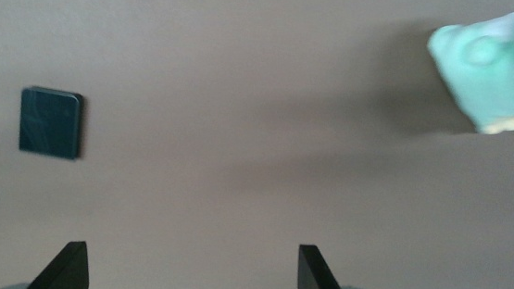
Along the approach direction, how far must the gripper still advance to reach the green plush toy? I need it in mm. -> The along-axis distance from the fingertips to the green plush toy works out to 185 mm.
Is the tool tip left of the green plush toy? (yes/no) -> yes
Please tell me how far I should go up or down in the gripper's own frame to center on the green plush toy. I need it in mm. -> In tool coordinates, the vertical delta from the gripper's pointing axis to the green plush toy is 102 mm up.
